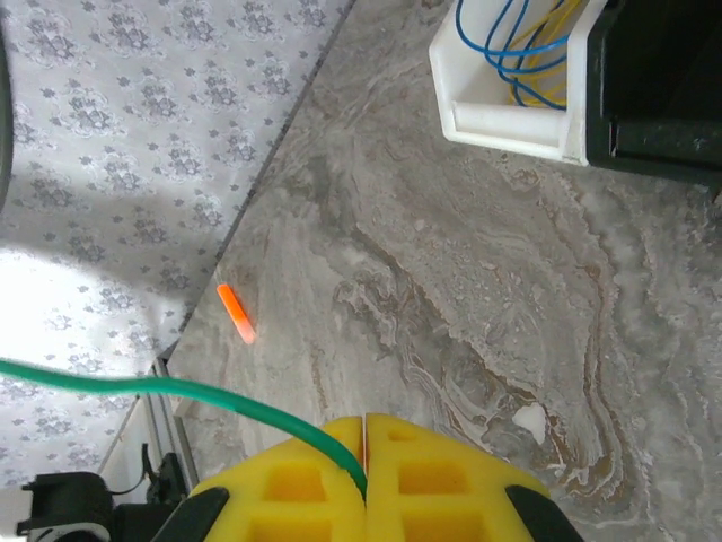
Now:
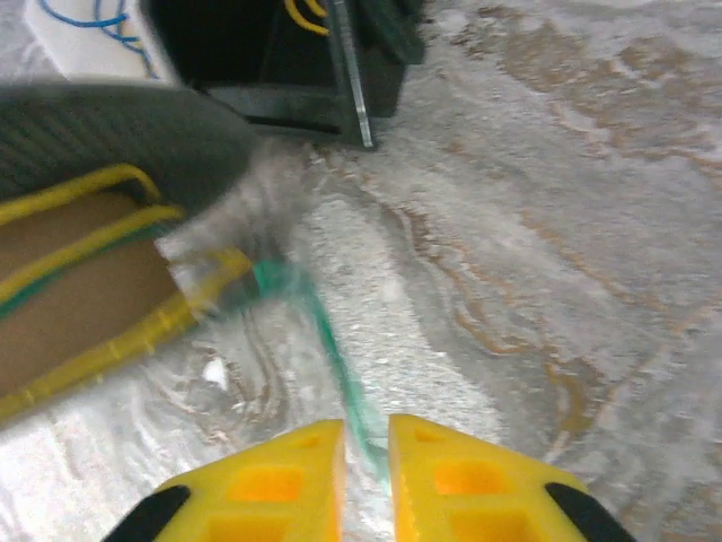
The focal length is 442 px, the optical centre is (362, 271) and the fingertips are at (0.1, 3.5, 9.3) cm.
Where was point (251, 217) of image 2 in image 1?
[614, 266]
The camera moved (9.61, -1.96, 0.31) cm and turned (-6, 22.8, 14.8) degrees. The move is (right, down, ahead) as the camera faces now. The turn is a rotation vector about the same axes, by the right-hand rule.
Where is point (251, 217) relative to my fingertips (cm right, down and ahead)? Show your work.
Match in image 1: (614, 266)
Lens distortion: small
With the camera's turn undone = (614, 266) rotated by (6, -22.8, -14.8) degrees = (405, 187)
Disparity in x = 405 - 251 = 154 px
Pixels from centre = 405 - 362 = 43 px
Depth = (focal length × move right - pixels from centre × move ahead) / disparity = (442 × 9.61 - 43 × 0.31) / 154 = (4247.62 - 13.33) / 154 = 4234.29 / 154 = 27.5 cm
Right of the camera = (x - centre x) × depth / focal length = (251 - 362) × 27.5 / 442 = -6.9 cm
Down from the camera = (y - centre y) × depth / focal length = (217 - 271) × 27.5 / 442 = -3.4 cm
From the fingertips = (right, down, depth) - fingertips = (-6.9, -3.4, 27.5) - (0.1, 3.5, 9.3) = (-7.0, -6.9, 18.2) cm
Would the fingertips close on that exact spot? no
